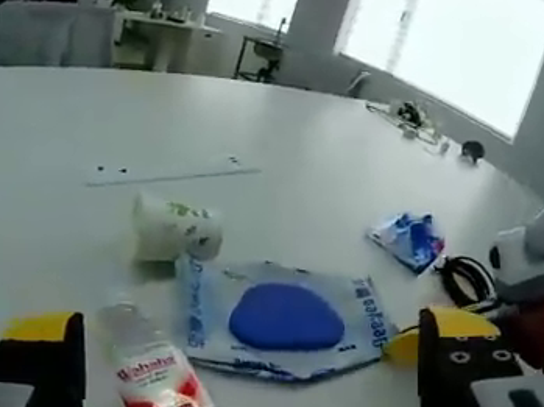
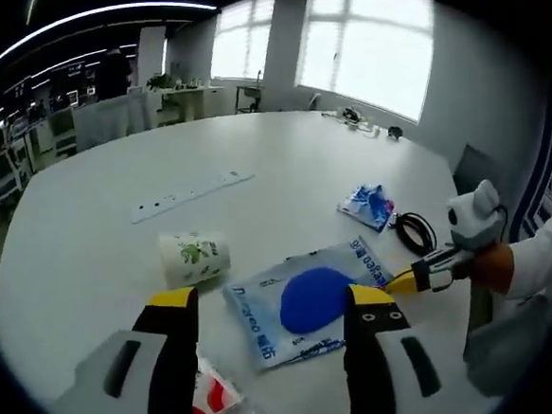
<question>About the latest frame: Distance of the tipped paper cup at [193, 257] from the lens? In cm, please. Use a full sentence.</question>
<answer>The range from the camera to the tipped paper cup at [193, 257] is 20.3 centimeters.</answer>
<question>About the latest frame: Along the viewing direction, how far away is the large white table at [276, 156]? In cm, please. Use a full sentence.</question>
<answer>The camera depth at the large white table at [276, 156] is 57.9 centimeters.</answer>
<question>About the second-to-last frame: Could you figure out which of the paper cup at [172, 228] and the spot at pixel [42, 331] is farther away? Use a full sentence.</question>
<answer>In terms of distance to the camera, between the paper cup at [172, 228] and the spot at pixel [42, 331] the larger belongs to the paper cup at [172, 228].</answer>
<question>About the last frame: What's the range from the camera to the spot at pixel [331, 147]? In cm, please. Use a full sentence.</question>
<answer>The range from the camera to the spot at pixel [331, 147] is 73.5 centimeters.</answer>
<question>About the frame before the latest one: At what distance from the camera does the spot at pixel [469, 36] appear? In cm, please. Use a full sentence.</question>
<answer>The spot at pixel [469, 36] lies at roughly 186.5 centimeters from the camera.</answer>
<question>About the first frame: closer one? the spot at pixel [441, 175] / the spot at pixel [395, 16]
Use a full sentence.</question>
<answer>The nearer to the camera, of the spot at pixel [441, 175] and the spot at pixel [395, 16], is the spot at pixel [441, 175].</answer>
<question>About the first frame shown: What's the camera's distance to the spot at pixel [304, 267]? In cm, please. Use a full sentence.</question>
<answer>The camera is separated from the spot at pixel [304, 267] by 38.2 centimeters.</answer>
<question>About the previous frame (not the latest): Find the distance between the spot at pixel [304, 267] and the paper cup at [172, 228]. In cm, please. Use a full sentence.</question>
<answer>The Euclidean distance from the spot at pixel [304, 267] to the paper cup at [172, 228] measures 17.0 centimeters.</answer>
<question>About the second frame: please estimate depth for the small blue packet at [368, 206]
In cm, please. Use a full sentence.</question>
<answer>Relative to the camera, the small blue packet at [368, 206] sits at a depth of 35.5 centimeters.</answer>
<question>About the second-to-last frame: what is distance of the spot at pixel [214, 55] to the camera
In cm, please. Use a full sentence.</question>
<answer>Measured from the camera, the spot at pixel [214, 55] is 327.2 centimeters away.</answer>
